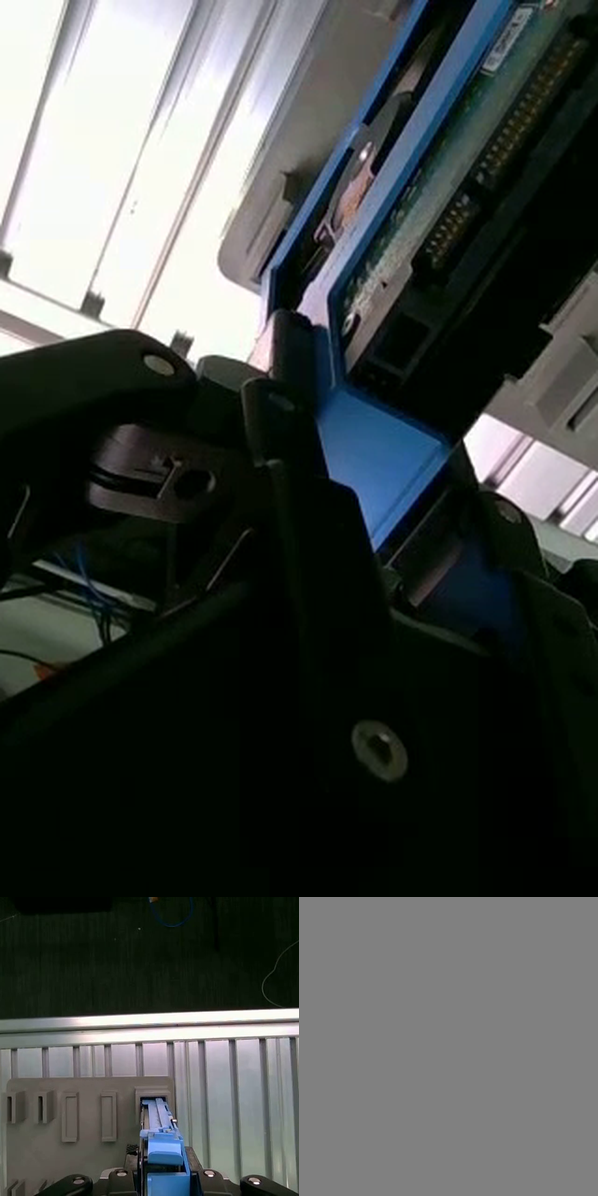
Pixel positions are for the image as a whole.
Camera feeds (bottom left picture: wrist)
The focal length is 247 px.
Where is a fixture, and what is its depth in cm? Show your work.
Location: (88, 1096)
Edges: (90, 1077), (91, 1177)
Size in the image = √((91 − 90)² + (1177 − 1077)²) = 100 px
True size ≈ 12.3 cm
Distance = focal length × true size ÷ size in the image = 247 × 12.3 ÷ 100 = 30.4 cm
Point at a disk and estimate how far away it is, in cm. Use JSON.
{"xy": [159, 1146], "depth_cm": 12.7}
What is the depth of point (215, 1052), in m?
0.315
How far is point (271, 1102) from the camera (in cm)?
31.4
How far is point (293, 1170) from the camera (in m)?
0.311
